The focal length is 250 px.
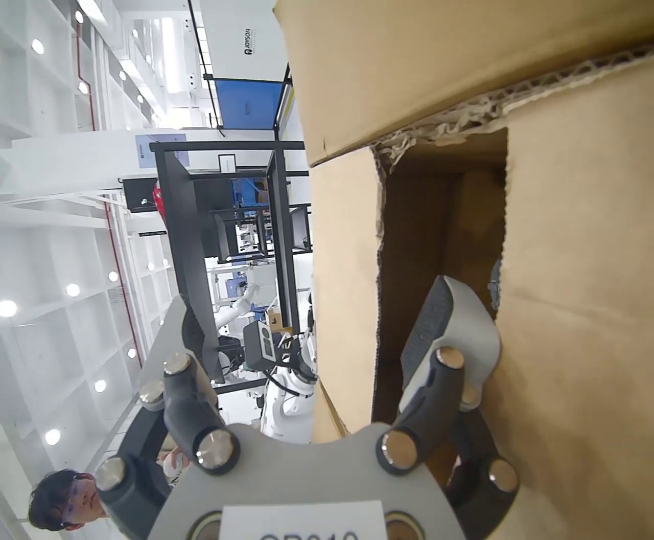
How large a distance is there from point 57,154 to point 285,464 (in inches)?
195.69

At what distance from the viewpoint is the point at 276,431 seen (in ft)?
1.462

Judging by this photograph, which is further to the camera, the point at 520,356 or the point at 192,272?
the point at 192,272

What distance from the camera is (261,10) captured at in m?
2.082

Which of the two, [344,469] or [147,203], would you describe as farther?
[147,203]

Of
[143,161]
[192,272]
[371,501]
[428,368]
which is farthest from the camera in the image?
[143,161]

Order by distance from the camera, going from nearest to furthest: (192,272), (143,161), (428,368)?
1. (428,368)
2. (192,272)
3. (143,161)

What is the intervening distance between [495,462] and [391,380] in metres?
0.186

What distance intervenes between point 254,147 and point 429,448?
815mm

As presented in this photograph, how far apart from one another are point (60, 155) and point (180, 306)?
4872 millimetres

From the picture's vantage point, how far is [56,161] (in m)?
3.104

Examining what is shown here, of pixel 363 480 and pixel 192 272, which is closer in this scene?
pixel 363 480

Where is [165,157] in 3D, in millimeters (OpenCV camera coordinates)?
(-429, -320, 666)

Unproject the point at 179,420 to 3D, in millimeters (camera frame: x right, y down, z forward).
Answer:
(-37, 39, 65)

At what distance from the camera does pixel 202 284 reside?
2.921 feet

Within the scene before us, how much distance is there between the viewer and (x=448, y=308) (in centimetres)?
7.9

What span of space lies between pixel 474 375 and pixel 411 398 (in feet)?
0.072

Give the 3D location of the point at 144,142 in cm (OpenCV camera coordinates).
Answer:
(-247.3, -184.0, 334.2)

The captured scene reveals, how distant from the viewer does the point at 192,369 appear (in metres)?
0.079

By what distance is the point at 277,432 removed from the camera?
17.54 inches

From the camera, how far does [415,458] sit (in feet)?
0.179

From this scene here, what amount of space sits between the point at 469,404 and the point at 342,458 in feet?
0.143

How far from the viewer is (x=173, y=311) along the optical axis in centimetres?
10.6
